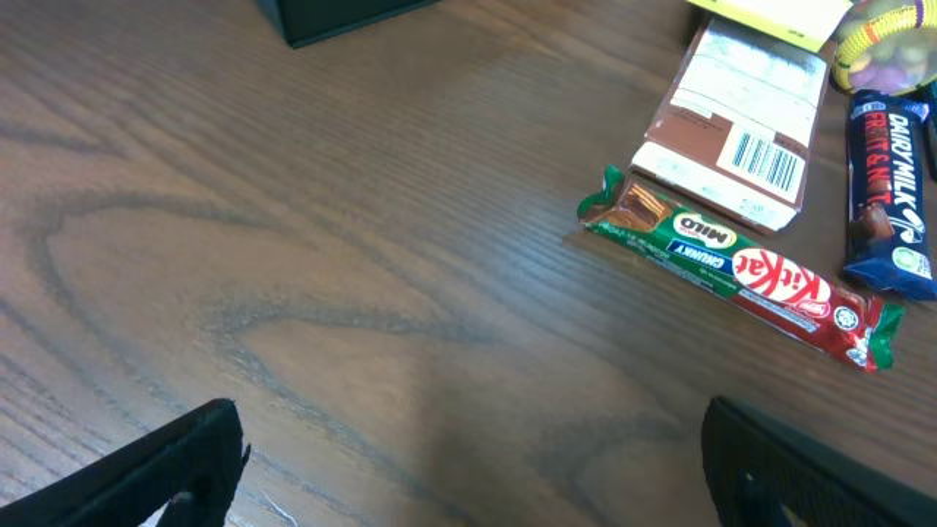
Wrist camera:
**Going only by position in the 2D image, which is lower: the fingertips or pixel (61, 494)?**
pixel (61, 494)

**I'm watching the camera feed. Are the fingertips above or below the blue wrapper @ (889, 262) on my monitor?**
below

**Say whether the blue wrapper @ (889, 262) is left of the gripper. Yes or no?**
no

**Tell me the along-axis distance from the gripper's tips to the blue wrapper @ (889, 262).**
119 millimeters

